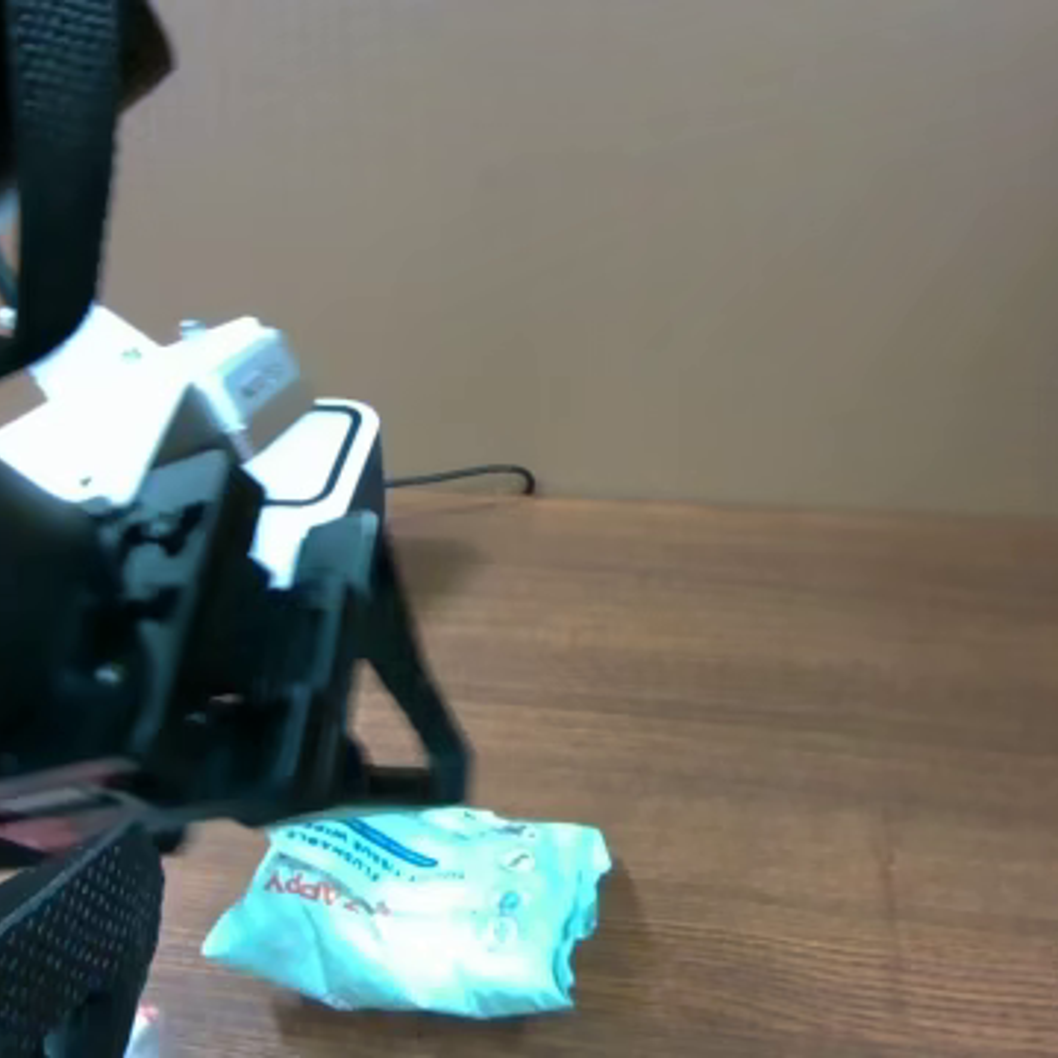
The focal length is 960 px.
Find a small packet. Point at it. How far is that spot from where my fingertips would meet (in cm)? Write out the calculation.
Where the fingertips would meet: pixel (618, 875), depth ≈ 9.5 cm
Small packet: pixel (409, 909), depth ≈ 28.7 cm
Forward = object depth − fingertip depth = 28.7 − 9.5 = 19.2 cm
Right of the fingertips ≈ -6.3 cm
Down from the fingertips ≈ 8.1 cm
Total distance = √(forward² + right² + down²) = √(19.2² + (-6.3)² + 8.1²) = 21.8 cm
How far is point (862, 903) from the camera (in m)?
0.327
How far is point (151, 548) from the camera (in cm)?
17.1
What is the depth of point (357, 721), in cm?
42.1
